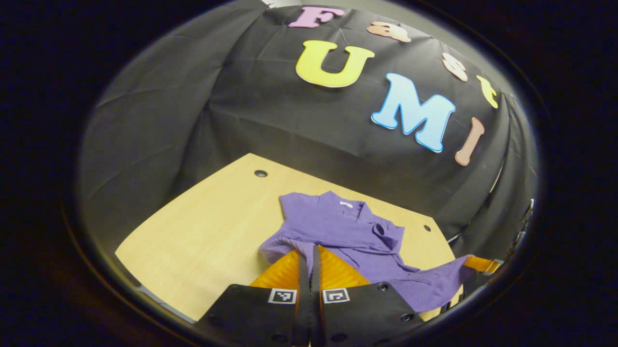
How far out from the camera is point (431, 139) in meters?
0.55

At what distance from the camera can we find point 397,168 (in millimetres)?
664

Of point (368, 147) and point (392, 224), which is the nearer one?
point (392, 224)

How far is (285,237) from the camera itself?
1.213 feet

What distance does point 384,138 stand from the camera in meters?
0.62

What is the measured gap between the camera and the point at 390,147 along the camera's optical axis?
62.9 cm

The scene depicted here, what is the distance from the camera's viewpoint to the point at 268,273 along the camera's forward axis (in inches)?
3.65

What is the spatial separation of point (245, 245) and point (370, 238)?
1.194ft

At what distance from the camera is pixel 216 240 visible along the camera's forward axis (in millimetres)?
302

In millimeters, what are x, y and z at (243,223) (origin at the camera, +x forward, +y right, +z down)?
(384, -183, 149)

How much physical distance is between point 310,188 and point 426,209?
2.394 ft

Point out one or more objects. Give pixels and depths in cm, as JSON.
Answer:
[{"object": "purple garment", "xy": [338, 226], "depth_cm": 45.5}, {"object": "table", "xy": [203, 231], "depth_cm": 30.6}]

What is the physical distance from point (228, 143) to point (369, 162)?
812 mm

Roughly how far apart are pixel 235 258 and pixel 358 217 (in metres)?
0.45

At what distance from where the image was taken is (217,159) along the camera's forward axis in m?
0.91

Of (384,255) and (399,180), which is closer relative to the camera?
(384,255)

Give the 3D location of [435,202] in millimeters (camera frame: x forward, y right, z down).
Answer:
(688, 761, 173)

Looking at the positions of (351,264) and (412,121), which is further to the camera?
(412,121)
